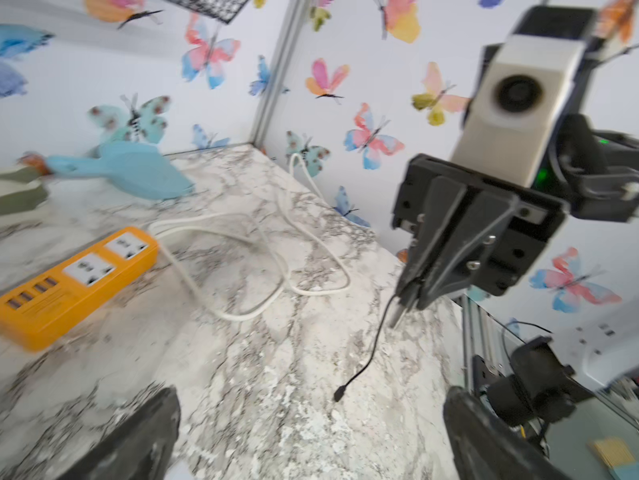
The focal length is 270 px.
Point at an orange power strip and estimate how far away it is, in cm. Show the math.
Pixel: (44, 307)
Endpoints: (63, 262), (92, 311)
Span in the image = √((92 - 63)² + (311 - 262)²) = 57 px
Physical span ≈ 5.9 cm
Distance from the camera = focal length · physical span / span in the image = 270 · 5.9 / 57 = 27.9 cm
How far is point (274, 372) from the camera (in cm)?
34.7
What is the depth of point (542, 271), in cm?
63.9
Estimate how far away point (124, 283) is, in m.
0.33
